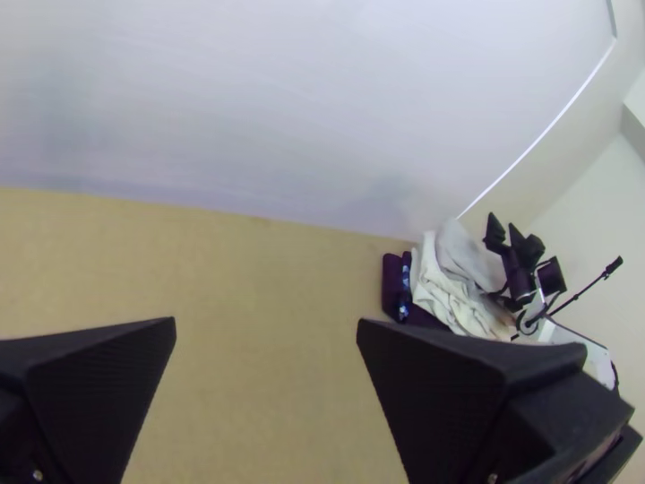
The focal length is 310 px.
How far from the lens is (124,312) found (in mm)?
328

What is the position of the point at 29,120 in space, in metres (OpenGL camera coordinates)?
(-0.487, 0.220, -0.316)

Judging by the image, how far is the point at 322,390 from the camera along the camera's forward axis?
0.44m

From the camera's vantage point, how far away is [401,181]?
86.6 cm

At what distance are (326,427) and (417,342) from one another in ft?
1.35

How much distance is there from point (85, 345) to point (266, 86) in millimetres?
536

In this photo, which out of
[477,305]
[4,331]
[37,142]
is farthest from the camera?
[477,305]

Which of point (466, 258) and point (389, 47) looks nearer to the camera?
point (389, 47)

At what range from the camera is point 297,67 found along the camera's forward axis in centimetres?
48.2

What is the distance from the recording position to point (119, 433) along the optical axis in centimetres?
5.6

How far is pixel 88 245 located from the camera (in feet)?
1.12

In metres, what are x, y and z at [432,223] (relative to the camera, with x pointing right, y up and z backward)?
(0.431, 0.071, -1.155)

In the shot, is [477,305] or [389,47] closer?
[389,47]

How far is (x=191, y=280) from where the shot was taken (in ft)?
1.38

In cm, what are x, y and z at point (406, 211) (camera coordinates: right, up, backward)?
(28.5, 10.0, -101.5)

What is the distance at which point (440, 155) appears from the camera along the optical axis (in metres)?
0.83

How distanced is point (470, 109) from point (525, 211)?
105.9cm

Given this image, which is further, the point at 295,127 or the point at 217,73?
the point at 295,127

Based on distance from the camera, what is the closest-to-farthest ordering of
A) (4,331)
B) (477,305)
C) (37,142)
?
1. (4,331)
2. (37,142)
3. (477,305)

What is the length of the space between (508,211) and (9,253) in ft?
5.77

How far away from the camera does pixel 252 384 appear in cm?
38.1

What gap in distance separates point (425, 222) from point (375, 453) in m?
0.86

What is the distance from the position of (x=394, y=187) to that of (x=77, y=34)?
0.84 meters
